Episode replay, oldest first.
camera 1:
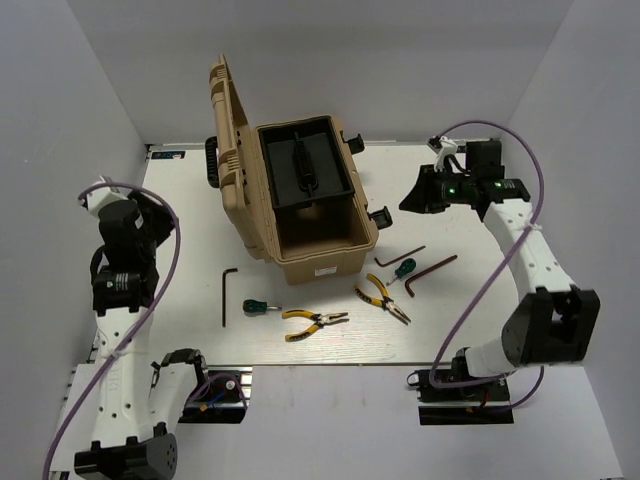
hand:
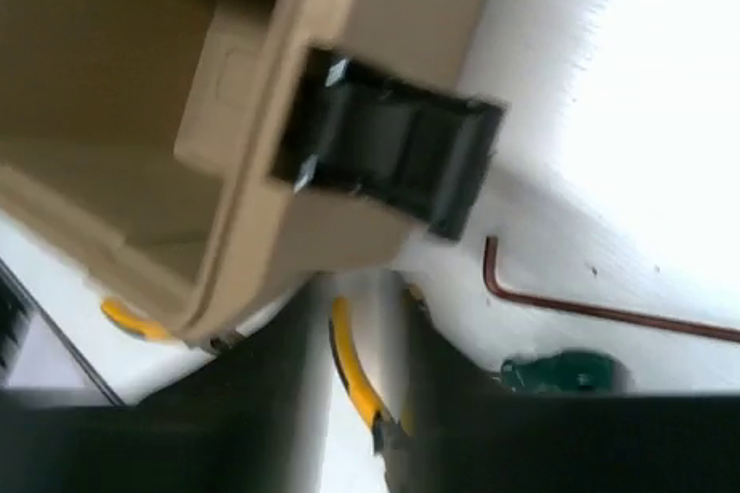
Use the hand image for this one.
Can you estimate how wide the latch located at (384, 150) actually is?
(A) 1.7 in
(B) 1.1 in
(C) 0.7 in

A

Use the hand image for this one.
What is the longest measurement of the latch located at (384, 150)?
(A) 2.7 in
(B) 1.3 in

A

